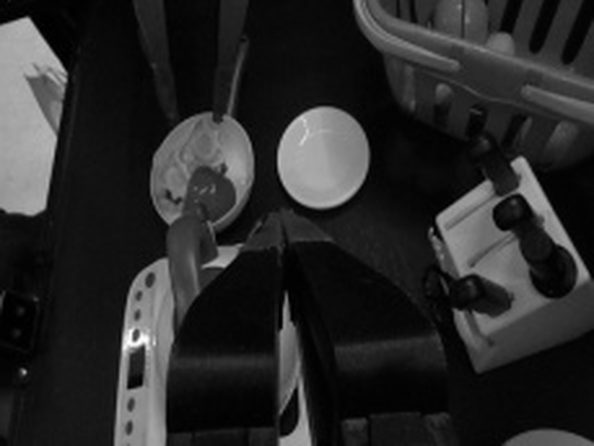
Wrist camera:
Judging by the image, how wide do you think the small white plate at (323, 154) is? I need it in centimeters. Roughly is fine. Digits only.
10
